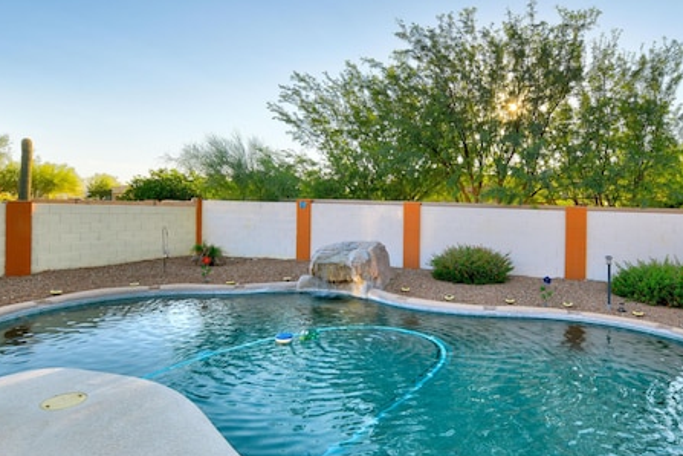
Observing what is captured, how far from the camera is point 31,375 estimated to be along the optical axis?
4733 mm

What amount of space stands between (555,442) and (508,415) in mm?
591

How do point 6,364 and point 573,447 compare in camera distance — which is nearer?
point 573,447

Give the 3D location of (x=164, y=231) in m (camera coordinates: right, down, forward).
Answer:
(-4.98, 0.14, 13.79)

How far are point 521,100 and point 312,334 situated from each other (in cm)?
1058

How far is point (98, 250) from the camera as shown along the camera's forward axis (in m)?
12.3

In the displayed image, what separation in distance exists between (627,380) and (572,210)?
6.27m

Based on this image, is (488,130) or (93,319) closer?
(93,319)

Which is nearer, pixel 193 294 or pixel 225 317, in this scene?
pixel 225 317

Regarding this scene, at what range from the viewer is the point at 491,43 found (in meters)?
14.0

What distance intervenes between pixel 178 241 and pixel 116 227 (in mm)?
1831

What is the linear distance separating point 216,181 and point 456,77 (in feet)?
30.3

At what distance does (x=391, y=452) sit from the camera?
11.6 feet

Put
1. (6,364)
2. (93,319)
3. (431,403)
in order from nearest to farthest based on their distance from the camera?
(431,403) → (6,364) → (93,319)

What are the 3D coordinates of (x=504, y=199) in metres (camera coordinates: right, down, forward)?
(4.93, -0.85, 13.27)

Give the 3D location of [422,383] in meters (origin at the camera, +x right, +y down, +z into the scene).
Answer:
(0.92, 1.75, 5.01)

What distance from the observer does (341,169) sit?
16408mm

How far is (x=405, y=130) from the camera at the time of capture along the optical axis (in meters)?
14.7

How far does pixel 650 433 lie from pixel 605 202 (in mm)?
11568

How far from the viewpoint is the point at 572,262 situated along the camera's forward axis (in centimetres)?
1026

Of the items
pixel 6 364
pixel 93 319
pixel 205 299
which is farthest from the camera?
pixel 205 299

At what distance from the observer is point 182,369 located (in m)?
5.60

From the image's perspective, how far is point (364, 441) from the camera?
372 centimetres
